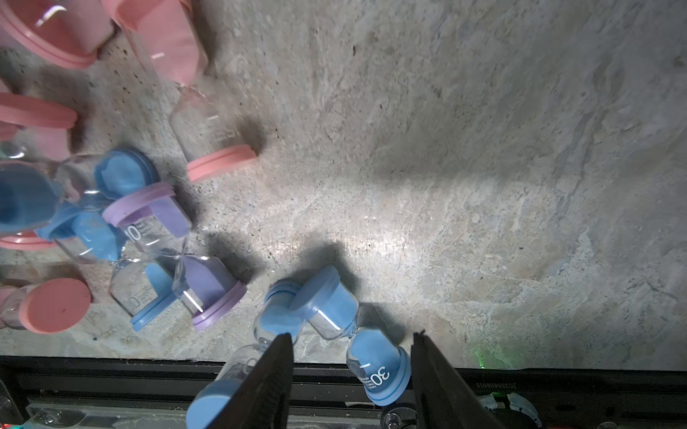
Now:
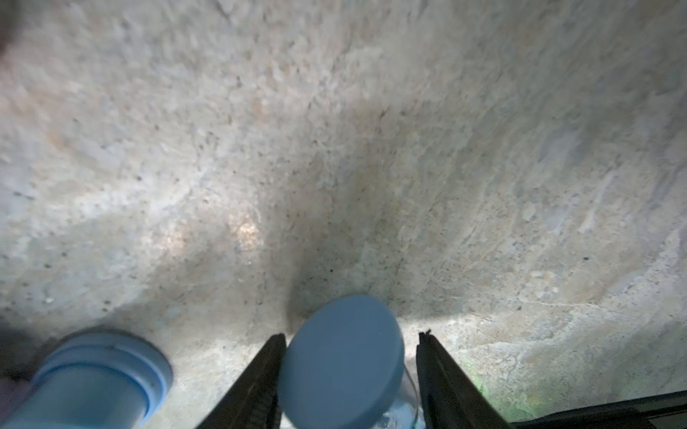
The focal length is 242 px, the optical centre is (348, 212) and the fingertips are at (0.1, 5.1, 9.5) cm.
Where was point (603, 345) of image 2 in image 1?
[553, 314]
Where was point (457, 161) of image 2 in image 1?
[430, 192]
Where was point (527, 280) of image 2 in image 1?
[483, 259]
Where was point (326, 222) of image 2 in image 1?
[367, 220]
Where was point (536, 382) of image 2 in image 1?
[506, 337]
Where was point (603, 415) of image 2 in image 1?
[572, 377]
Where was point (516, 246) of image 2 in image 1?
[472, 237]
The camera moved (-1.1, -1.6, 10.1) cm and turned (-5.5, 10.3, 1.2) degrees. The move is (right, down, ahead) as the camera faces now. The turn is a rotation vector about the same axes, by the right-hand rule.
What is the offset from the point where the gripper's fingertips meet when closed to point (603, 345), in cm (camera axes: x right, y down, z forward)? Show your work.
Same point in image 1: (553, 314)
Lens distortion: small
Corrected for the turn = (553, 314) rotated by (5.5, -10.3, -1.2) degrees = (484, 274)
Parallax in x = 484 - 603 = -119 px
Pixels from centre = 484 - 348 = 136 px
Depth = (focal length · move right - pixels from centre · move ahead) / parallax = (242 · (-1.1) - 136 · 10.1) / (-119) = (-266.2 - 1373.6) / (-119) = -1639.8 / (-119) = 13.8 cm
Right of the camera ≈ 14.6 cm
Down from the camera ≈ 7.2 cm
Offset = (right, down, depth) - fingertips = (14.6, 7.2, 13.8) - (0.1, 5.1, 9.5) = (14.5, 2.1, 4.3) cm
Is that point where the fingertips would close? no
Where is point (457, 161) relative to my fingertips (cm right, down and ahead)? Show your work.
Same point in image 1: (430, 192)
Lens distortion: small
Corrected for the turn = (430, 192) rotated by (5.5, -10.3, -1.2) degrees = (384, 168)
Parallax in x = 384 - 457 = -73 px
Pixels from centre = 384 - 348 = 36 px
Depth = (focal length · move right - pixels from centre · move ahead) / parallax = (242 · (-1.1) - 36 · 10.1) / (-73) = (-266.2 - 363.6) / (-73) = -629.8 / (-73) = 8.6 cm
Right of the camera = (x - centre x) · depth / focal length = (457 - 348) · 8.6 / 242 = 3.9 cm
Down from the camera = (y - centre y) · depth / focal length = (161 - 212) · 8.6 / 242 = -1.8 cm
Offset = (right, down, depth) - fingertips = (3.9, -1.8, 8.6) - (0.1, 5.1, 9.5) = (3.8, -6.9, -0.9) cm
Is that point where the fingertips would close? no
